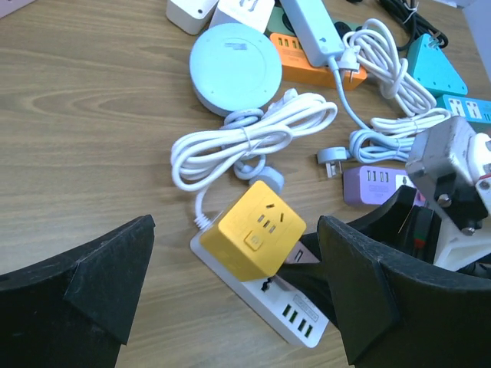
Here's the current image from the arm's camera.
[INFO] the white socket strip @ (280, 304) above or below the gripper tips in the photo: Below.
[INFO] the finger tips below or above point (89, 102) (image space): Below.
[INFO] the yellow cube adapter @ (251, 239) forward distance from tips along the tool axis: 3.2 centimeters.
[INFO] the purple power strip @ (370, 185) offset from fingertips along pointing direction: 15.9 centimeters.
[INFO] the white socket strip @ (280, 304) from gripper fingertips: 17.1 centimeters.
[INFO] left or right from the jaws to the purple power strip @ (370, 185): Right.
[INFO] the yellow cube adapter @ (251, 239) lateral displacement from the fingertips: 0.9 centimeters to the right.
